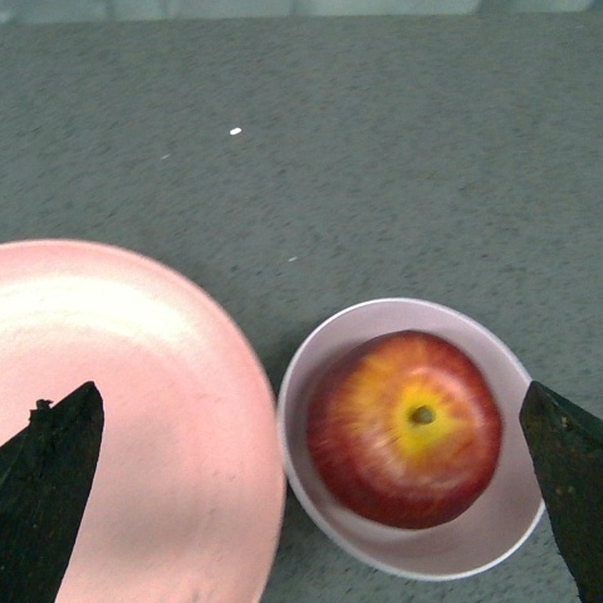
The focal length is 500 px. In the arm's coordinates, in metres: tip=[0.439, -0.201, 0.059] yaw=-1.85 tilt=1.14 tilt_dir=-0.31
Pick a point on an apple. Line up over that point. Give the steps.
Apple: pixel (405, 420)
Spot straight below the gripper: (257, 536)
Offset right in the image ≈ 0.052 m
Offset up in the image ≈ 0.033 m
Image right, in the arm's axes = (cos(yaw), sin(yaw)) = (cos(-1.85), sin(-1.85)) = (-0.276, -0.961)
Image up, in the arm's axes = (-sin(yaw), cos(yaw)) = (0.961, -0.276)
Move = offset right · image right + offset up · image up = 0.052 · (-0.276, -0.961) + 0.033 · (0.961, -0.276) = (0.017, -0.059) m
Goal = tip + move = (0.439, -0.201) + (0.017, -0.059) = (0.456, -0.260) m
Distance to move = √(0.017² + (-0.059)²) = 0.061 m
Already lined up (within 0.02 m)? 0.061 ≥ 0.02, so no
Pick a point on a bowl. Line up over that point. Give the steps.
Bowl: pixel (464, 547)
Spot straight below the gripper: (257, 536)
Offset right in the image ≈ 0.086 m
Offset up in the image ≈ -0.005 m
Image right, in the arm's axes = (cos(yaw), sin(yaw)) = (cos(-1.85), sin(-1.85)) = (-0.276, -0.961)
Image up, in the arm's axes = (-sin(yaw), cos(yaw)) = (0.961, -0.276)
Move = offset right · image right + offset up · image up = 0.086 · (-0.276, -0.961) + (-0.005) · (0.961, -0.276) = (-0.029, -0.081) m
Goal = tip + move = (0.439, -0.201) + (-0.029, -0.081) = (0.410, -0.282) m
Distance to move = √((-0.029)² + (-0.081)²) = 0.086 m
Already lined up (within 0.02 m)? 0.086 ≥ 0.02, so no
